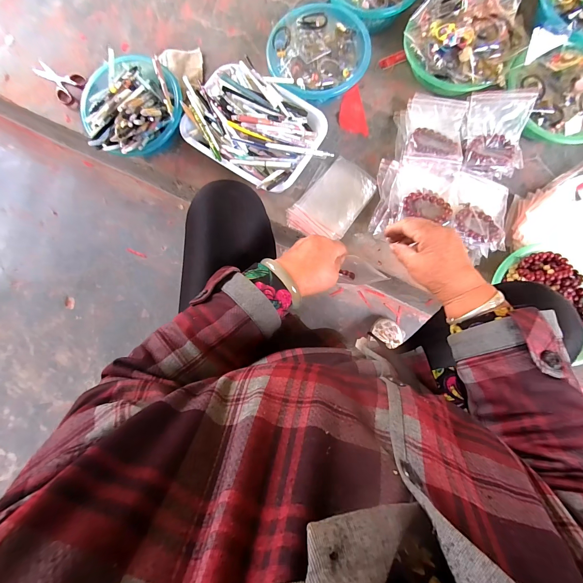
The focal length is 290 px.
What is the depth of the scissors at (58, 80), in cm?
73.2
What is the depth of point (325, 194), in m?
0.646
